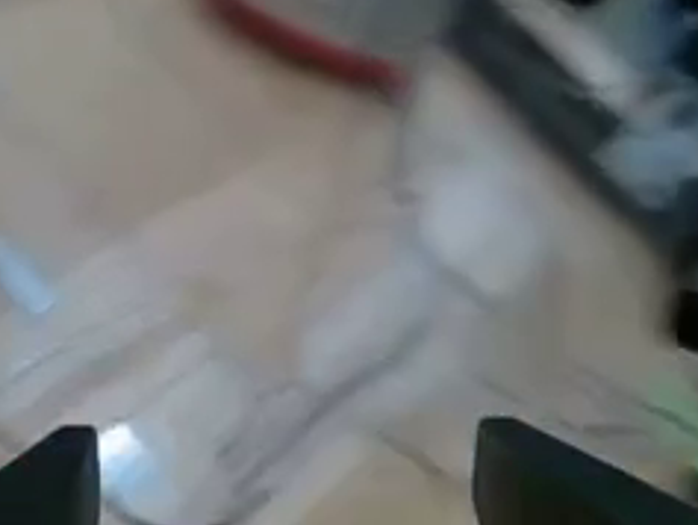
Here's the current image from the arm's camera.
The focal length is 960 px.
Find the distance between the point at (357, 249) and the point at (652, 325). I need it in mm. Approximately 212 millimeters
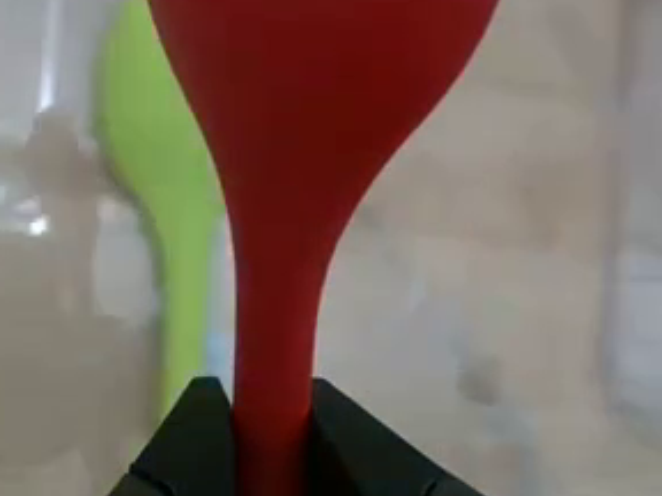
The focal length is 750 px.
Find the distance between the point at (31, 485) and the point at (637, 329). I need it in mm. Approximately 191 millimeters
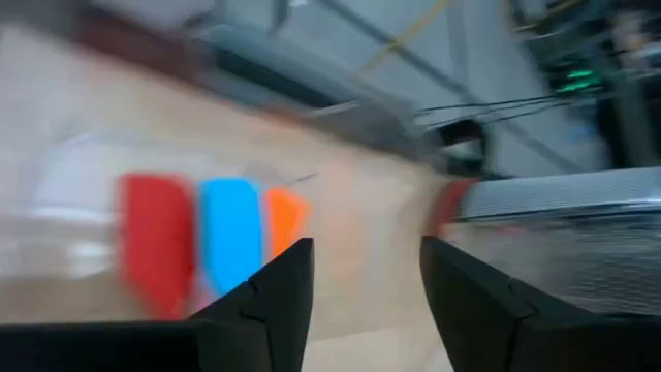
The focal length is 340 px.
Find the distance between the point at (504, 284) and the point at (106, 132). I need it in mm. Approximately 189 millimeters
